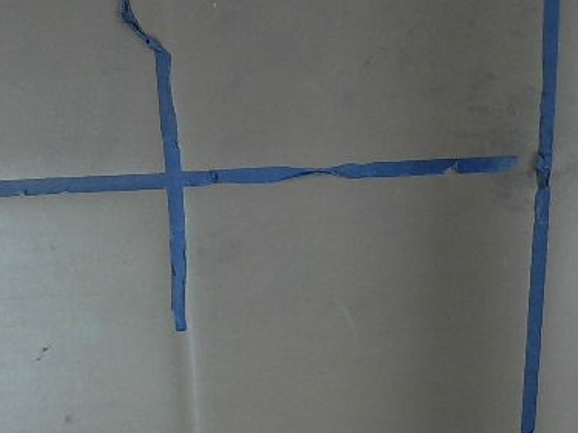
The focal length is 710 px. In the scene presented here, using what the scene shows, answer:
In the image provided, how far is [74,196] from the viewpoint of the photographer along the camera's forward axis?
0.452 m

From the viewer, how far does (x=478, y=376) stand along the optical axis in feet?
1.625

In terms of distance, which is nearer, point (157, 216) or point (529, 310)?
point (157, 216)

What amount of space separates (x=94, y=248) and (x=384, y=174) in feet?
0.636

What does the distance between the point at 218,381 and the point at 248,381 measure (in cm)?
2.1

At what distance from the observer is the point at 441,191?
47.0 cm

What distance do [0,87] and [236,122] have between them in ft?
0.480

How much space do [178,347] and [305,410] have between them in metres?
0.100

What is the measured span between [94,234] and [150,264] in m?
0.040

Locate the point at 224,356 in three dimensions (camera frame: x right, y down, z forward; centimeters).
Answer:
(-4.4, 9.5, 47.9)

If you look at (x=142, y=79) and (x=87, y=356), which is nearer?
(x=142, y=79)

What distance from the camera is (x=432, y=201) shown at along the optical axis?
470 mm

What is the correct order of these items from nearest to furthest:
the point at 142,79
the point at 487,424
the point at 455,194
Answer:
the point at 142,79, the point at 455,194, the point at 487,424

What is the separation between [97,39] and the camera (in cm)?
43.6

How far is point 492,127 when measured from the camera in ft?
1.523

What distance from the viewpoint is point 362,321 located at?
1.580 feet

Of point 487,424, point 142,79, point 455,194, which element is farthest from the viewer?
point 487,424

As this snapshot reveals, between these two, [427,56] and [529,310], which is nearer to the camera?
[427,56]

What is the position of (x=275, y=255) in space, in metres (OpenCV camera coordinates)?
(-0.009, 0.025, 0.469)

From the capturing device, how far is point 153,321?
0.470m

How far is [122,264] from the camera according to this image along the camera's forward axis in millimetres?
462

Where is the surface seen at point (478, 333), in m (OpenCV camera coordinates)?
(0.130, 0.080, 0.489)

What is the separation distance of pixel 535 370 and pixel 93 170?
330 millimetres
